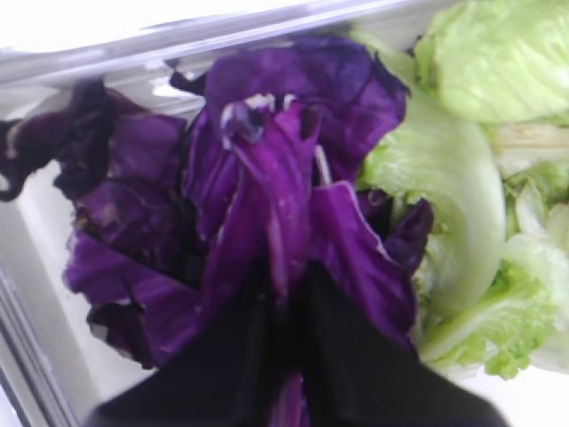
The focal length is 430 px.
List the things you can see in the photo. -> There are purple leaves, pale green leaves, a clear container and a dark gripper.
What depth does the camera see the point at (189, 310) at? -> 122 millimetres
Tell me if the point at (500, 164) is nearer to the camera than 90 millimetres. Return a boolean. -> false
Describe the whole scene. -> A dark, blurry gripper reaches in from the bottom edge toward a pile of torn purple leaves in a clear container. Pale green leaves lie to the right of the purple ones. The background is bright white.
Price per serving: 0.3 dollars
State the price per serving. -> The price per serving is 0.3 dollars.
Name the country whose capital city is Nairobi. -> Nairobi is the capital of Kenya.
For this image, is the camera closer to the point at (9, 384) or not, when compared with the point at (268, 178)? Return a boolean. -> false
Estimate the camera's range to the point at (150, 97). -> 126 millimetres
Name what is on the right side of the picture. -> Pale green lettuce-like leaves
